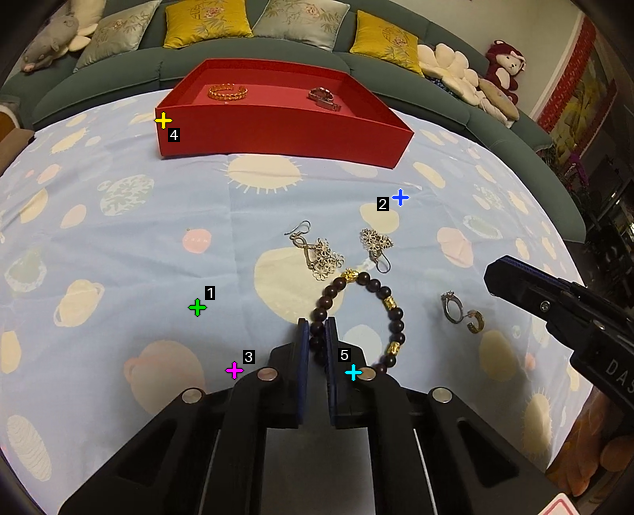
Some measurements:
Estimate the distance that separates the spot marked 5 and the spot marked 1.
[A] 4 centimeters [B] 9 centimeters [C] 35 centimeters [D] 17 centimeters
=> [B]
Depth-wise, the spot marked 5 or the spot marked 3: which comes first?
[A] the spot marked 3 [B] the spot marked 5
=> [B]
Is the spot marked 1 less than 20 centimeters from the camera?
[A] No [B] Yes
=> [B]
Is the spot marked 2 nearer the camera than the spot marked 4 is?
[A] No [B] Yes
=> [A]
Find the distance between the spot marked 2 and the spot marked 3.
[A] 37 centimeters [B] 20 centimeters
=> [B]
